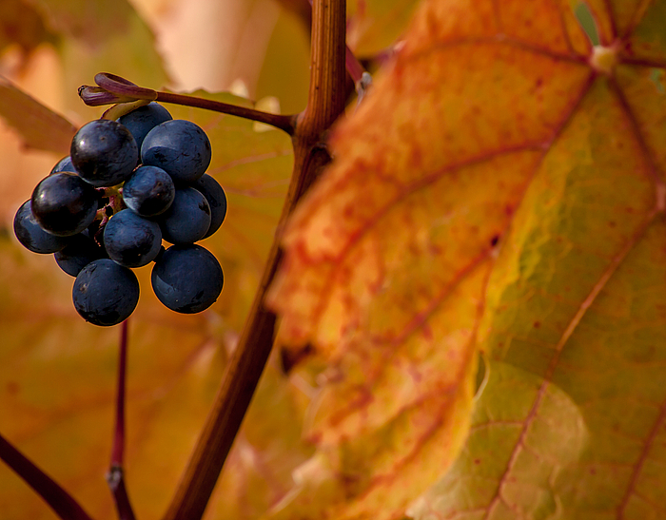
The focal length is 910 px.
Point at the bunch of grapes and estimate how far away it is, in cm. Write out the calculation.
Pixel: (130, 215)
Endpoints: (107, 325), (151, 103)
Size in the image = √((151 - 107)² + (325 - 103)²) = 226 px
Actual size ≈ 4.6 cm
Depth = focal length × actual size / size in the image = 910 × 4.6 / 226 = 18.5 cm
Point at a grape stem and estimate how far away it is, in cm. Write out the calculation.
Pixel: (144, 95)
Endpoints: (79, 87), (294, 122)
Size in the image = √((294 - 79)² + (122 - 87)²) = 218 px
Actual size ≈ 4.4 cm
Depth = focal length × actual size / size in the image = 910 × 4.4 / 218 = 18.4 cm
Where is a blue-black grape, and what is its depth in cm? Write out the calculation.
Pixel: (186, 279)
Endpoints: (152, 269), (221, 287)
Size in the image = √((221 - 152)² + (287 - 269)²) = 71 px
Actual size ≈ 1.5 cm
Depth = focal length × actual size / size in the image = 910 × 1.5 / 71 = 19.2 cm
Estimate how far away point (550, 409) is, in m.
0.229
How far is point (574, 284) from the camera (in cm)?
22.0
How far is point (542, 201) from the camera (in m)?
0.216
